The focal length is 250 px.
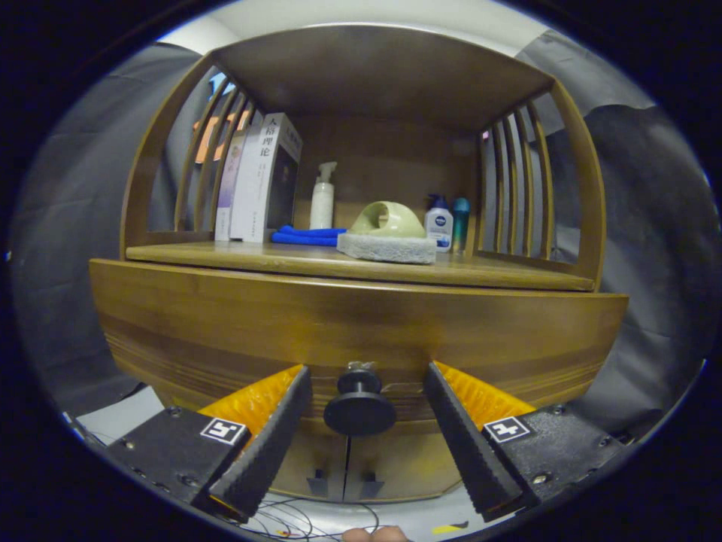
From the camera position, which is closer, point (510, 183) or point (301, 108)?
point (510, 183)

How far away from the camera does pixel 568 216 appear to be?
24.11 inches

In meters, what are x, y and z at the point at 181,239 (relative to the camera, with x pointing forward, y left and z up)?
(0.282, 0.257, 0.054)

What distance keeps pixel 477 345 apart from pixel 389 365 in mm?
62

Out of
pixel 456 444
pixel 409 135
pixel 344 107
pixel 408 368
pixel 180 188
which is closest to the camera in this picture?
pixel 456 444

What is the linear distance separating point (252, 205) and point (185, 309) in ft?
0.861

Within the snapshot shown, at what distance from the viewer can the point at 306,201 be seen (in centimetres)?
50.6

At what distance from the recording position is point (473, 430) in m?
0.069

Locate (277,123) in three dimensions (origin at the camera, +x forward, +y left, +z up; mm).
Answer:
(329, 142, 287)

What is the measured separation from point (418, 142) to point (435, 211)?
0.205m

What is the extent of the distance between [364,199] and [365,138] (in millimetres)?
176

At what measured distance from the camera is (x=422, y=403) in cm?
15.0

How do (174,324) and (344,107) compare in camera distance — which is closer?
(174,324)

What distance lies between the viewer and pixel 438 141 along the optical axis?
492mm

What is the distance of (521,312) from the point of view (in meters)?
0.145

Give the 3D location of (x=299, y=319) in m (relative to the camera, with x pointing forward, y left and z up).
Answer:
(0.142, 0.037, -0.033)

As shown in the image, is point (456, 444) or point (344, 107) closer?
point (456, 444)

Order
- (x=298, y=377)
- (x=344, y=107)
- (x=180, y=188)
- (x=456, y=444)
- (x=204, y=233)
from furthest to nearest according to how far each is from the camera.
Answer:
(x=344, y=107)
(x=204, y=233)
(x=180, y=188)
(x=298, y=377)
(x=456, y=444)

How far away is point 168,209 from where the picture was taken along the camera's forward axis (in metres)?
0.723

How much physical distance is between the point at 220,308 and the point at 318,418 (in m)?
0.114

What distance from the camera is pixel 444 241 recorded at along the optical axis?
0.487 meters

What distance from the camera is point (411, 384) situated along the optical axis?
14.9 cm

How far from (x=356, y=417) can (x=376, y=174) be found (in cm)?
52.1
